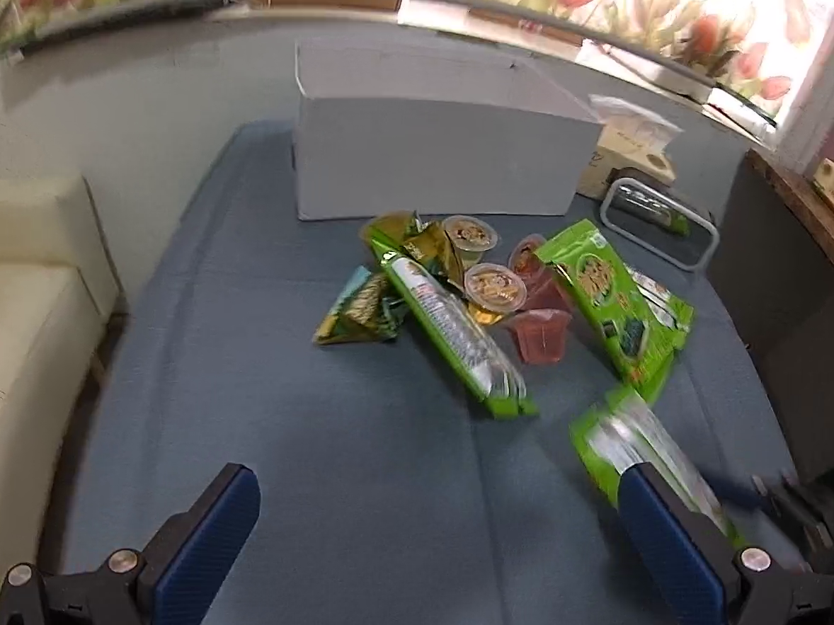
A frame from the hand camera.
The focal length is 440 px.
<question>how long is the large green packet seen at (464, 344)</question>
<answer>Probably 154 mm.</answer>
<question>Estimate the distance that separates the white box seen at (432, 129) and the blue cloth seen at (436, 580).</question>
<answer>About 326 mm apart.</answer>
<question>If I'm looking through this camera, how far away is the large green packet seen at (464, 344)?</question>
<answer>It's 246 mm away.</answer>
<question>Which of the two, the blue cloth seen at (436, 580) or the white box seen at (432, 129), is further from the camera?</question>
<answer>The farther one is the white box.</answer>
